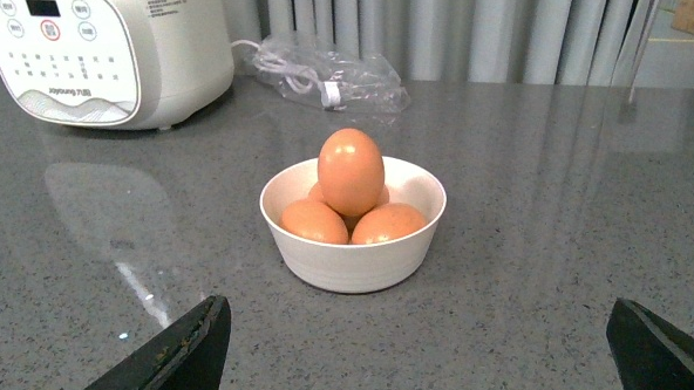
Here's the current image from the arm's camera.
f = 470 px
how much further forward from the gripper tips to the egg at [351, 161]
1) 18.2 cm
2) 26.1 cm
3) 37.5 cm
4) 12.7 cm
1
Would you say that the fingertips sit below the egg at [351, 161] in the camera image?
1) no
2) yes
2
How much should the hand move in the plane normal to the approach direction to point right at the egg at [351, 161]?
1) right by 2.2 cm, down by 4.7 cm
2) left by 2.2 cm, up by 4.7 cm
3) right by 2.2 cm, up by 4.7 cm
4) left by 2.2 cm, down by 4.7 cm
4
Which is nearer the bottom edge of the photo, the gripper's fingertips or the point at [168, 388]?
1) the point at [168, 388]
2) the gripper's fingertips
1
